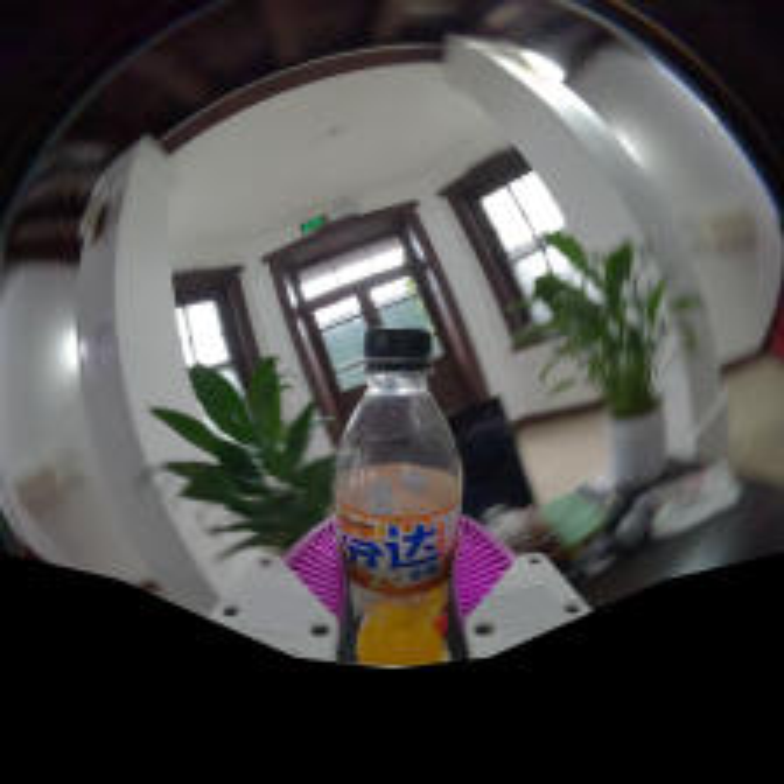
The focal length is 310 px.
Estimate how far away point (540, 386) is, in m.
3.24
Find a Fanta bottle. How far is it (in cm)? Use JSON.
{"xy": [397, 474], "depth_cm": 9.7}
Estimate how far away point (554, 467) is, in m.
2.10
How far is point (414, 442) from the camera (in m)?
0.10
